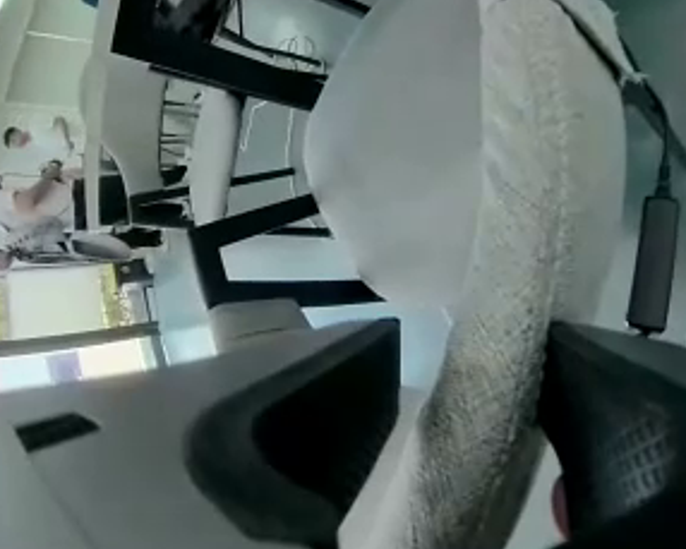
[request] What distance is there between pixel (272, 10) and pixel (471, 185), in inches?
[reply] around 67.6 inches
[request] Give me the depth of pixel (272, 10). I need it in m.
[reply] around 1.497 metres
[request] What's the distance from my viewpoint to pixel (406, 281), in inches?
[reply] around 17.7 inches
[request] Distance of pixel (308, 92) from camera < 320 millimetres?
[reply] no
